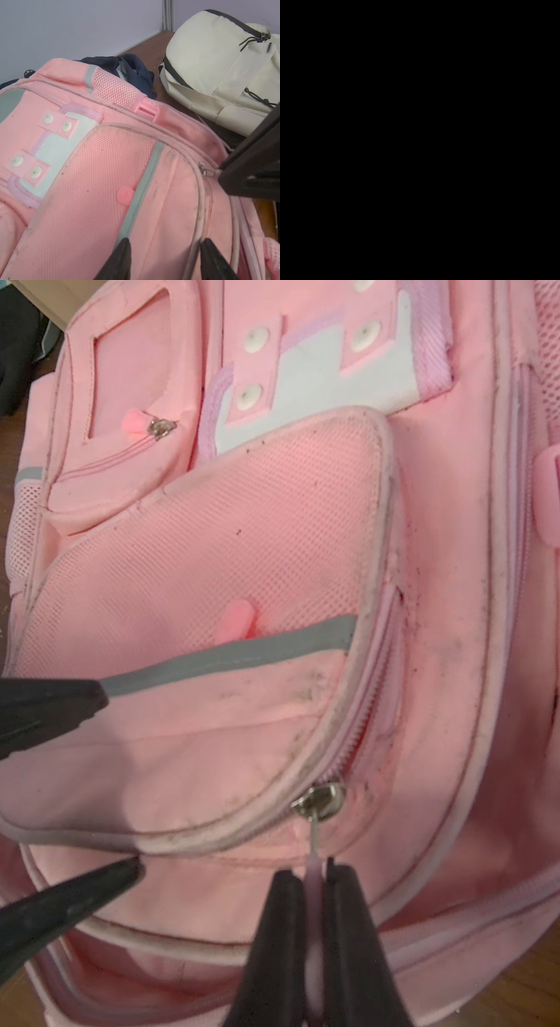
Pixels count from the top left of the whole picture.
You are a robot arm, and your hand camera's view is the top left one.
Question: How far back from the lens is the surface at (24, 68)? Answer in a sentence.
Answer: The camera's distance to the surface at (24, 68) comes out to 439 mm.

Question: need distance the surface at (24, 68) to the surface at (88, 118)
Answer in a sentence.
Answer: A straight line from the surface at (24, 68) to the surface at (88, 118) would be 369 mm long.

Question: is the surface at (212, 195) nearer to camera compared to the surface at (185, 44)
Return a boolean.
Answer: True

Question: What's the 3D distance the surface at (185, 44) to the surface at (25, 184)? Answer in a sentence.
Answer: A straight line from the surface at (185, 44) to the surface at (25, 184) would be 344 mm long.

